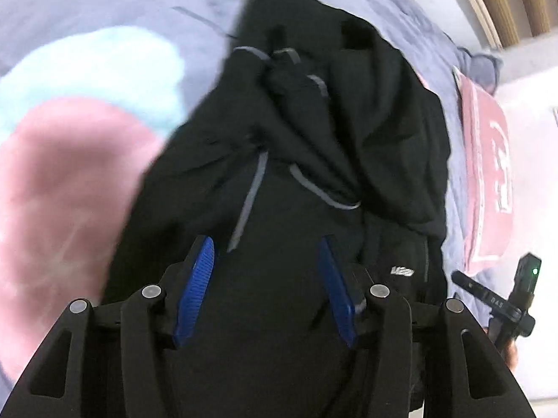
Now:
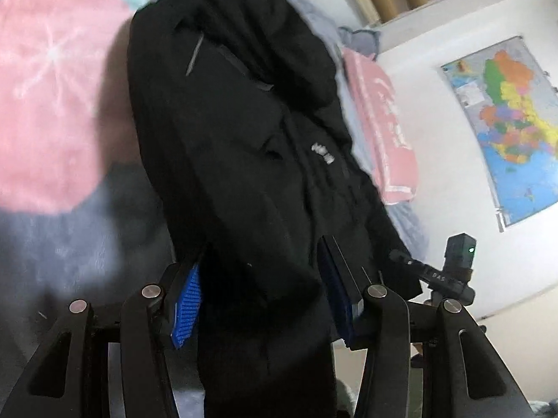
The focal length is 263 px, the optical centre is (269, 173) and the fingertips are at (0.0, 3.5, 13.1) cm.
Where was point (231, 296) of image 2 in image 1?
out of view
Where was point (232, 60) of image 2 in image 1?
[306, 183]
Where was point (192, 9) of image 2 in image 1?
[247, 128]
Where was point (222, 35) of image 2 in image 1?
[292, 157]
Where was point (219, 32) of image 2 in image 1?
[288, 153]
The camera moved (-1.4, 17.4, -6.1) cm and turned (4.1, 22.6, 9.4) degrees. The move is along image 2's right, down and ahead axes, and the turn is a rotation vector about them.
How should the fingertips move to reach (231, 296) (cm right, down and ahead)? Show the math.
Same point in image 1: out of view, so can't triangulate
Depth ≈ 12.6 cm
Right of the camera ≈ -2.0 cm
Down from the camera ≈ 6.5 cm
From the fingertips = (right, down, depth) - fingertips = (-2.0, 6.5, 12.6) - (0.0, 3.5, 13.1) = (-2.0, 3.0, -0.5) cm
If I closed now, would that point be between the fingertips? no
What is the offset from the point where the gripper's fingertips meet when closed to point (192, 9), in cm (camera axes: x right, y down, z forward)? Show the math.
Same point in image 1: (247, 128)
Lens distortion: too large to triangulate
Depth ≈ 24.5 cm
Right of the camera ≈ -8.7 cm
Down from the camera ≈ -18.5 cm
From the fingertips = (right, down, depth) - fingertips = (-8.7, -18.5, 24.5) - (0.0, 3.5, 13.1) = (-8.7, -22.0, 11.4) cm
If I closed now, would that point be between the fingertips? no
